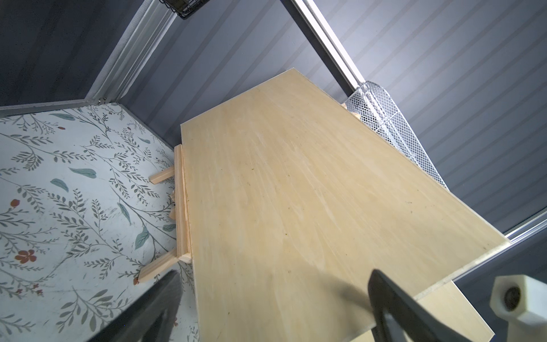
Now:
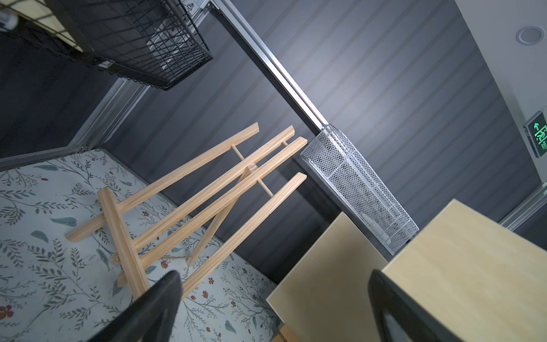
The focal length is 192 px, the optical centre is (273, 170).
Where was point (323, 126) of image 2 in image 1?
[358, 85]
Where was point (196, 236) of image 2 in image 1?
hidden
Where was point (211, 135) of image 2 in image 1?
[231, 92]
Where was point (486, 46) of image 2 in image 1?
out of view
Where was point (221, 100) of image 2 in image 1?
[243, 50]
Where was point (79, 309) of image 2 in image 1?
[103, 259]
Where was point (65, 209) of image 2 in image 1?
[84, 160]
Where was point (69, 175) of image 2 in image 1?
[86, 127]
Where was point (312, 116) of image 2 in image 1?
[347, 72]
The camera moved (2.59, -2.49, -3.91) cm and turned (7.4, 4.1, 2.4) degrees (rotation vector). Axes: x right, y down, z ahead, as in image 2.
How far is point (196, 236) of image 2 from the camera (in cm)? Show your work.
In image 1: hidden, so can't triangulate
Estimated depth ≈ 52.3 cm
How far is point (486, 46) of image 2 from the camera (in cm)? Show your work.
In image 1: out of view, so can't triangulate
Estimated depth ≈ 55.2 cm
